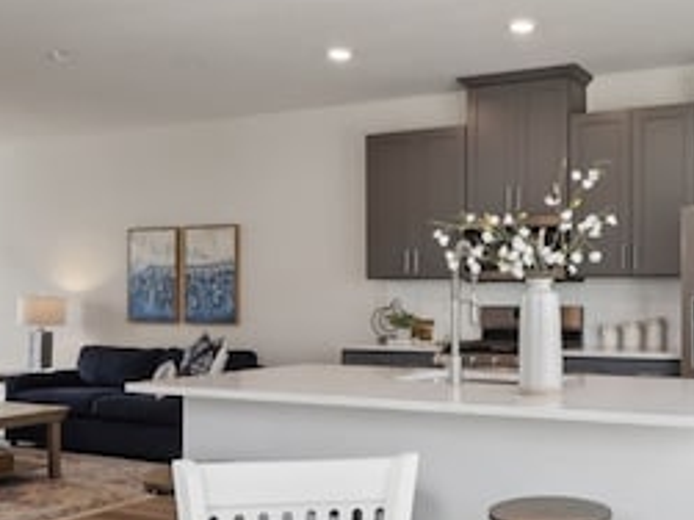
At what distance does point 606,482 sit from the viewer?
2.70 metres

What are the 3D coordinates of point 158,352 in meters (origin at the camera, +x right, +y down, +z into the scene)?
(-1.45, 0.76, 7.53)

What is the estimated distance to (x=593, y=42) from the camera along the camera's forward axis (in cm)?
497

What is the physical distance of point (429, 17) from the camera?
15.4ft

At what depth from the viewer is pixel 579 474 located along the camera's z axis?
2.75 metres

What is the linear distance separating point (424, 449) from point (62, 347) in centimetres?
624

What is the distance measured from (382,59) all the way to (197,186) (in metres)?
2.73

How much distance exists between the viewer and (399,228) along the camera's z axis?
6.20m

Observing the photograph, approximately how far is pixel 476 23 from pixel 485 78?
41.4 inches

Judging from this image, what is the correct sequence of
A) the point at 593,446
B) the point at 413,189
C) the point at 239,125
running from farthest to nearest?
the point at 239,125, the point at 413,189, the point at 593,446

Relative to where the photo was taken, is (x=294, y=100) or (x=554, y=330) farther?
(x=294, y=100)

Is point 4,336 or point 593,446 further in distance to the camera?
point 4,336

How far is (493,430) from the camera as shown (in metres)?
2.94

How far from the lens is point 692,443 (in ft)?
8.30

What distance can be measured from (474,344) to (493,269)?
53 cm

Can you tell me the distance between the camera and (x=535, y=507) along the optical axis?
255 cm

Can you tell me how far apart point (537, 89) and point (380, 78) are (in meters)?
1.10

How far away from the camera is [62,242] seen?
8736mm

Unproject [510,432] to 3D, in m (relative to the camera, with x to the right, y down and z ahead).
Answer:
(0.55, 0.58, 2.90)

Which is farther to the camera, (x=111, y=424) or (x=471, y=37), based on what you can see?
(x=111, y=424)

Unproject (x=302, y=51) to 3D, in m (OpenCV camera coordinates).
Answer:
(-0.22, -1.24, 5.50)

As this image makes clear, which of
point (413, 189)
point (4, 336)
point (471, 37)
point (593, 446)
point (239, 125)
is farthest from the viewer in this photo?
point (4, 336)

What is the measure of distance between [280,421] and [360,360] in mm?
2898
